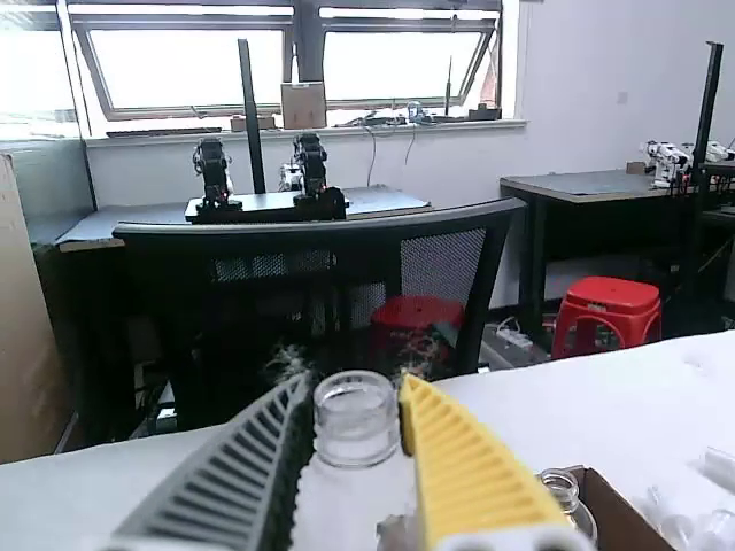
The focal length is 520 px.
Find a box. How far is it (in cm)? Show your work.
Position in the image: (302, 98)
Edge pixels: (281, 106), (325, 105)
Apparent span = sqrt((325 - 281)^2 + (106 - 105)^2) = 44 px
Real span: about 18.1 cm
Distance from the camera = focal length * real span / apparent span = 520 * 18.1 / 44 = 213.9 cm
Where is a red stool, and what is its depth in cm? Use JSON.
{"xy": [634, 315], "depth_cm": 161.0}
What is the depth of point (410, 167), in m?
2.294
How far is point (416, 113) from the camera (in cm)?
229.9
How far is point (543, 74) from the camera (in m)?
2.262
